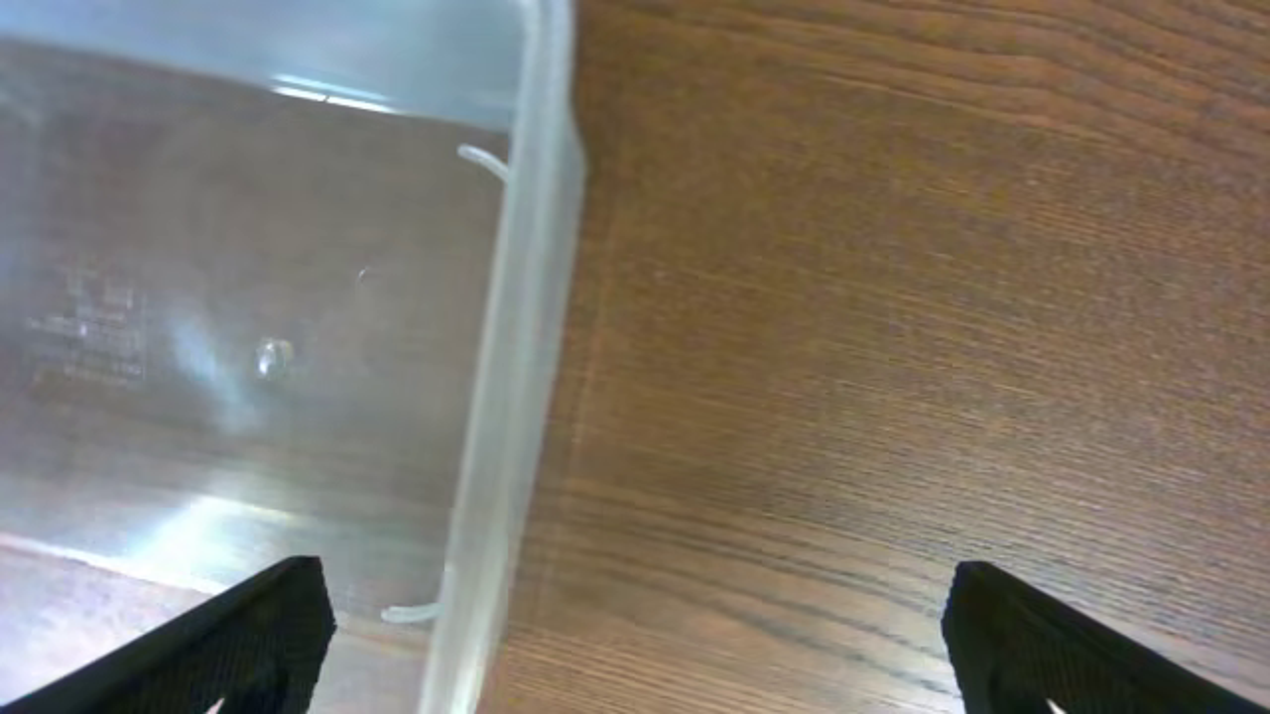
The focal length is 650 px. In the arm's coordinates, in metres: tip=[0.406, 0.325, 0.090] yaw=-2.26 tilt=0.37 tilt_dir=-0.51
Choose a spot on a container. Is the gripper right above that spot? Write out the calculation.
Container: pixel (288, 248)
Going straight down, the gripper lands at: (653, 450)
Gap right in the image ≈ -0.111 m
Gap up in the image ≈ 0.060 m
Image right, in the arm's axes = (cos(yaw), sin(yaw)) = (cos(-2.26), sin(-2.26)) = (-0.636, -0.772)
Image up, in the arm's axes = (-sin(yaw), cos(yaw)) = (0.772, -0.636)
Move = gap right × image right + gap up × image up = -0.111 × (-0.636, -0.772) + 0.060 × (0.772, -0.636) = (0.117, 0.048) m
Target = tip + move = (0.406, 0.325) + (0.117, 0.048) = (0.523, 0.373) m
Length of the move = √(0.117² + 0.048²) = 0.126 m
Lined up (within 0.02 m)? 0.126 ≥ 0.02, so no
